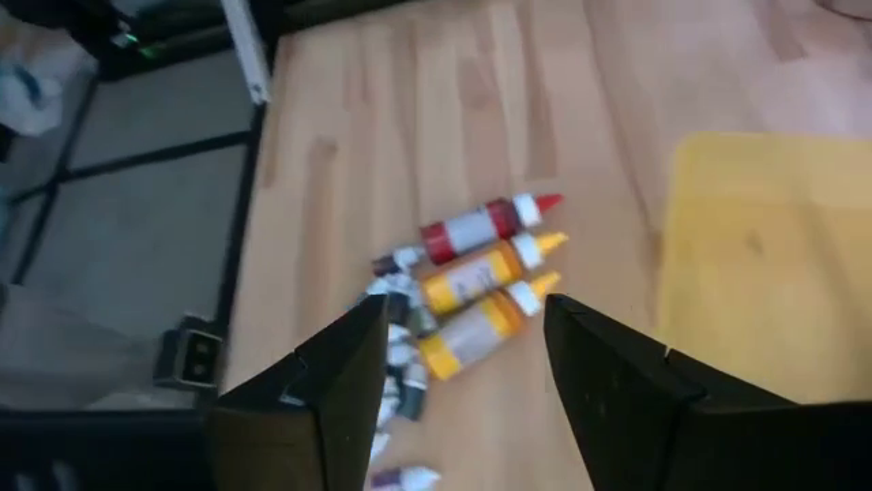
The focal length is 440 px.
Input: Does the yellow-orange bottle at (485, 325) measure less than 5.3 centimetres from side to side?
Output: yep
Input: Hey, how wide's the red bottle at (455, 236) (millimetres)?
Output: 29
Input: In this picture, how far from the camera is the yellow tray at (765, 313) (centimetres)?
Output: 30.7
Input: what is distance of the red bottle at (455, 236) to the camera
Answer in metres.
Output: 0.358
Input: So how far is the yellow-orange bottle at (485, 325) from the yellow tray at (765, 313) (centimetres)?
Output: 19.6
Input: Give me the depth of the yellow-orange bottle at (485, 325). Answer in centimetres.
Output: 32.2
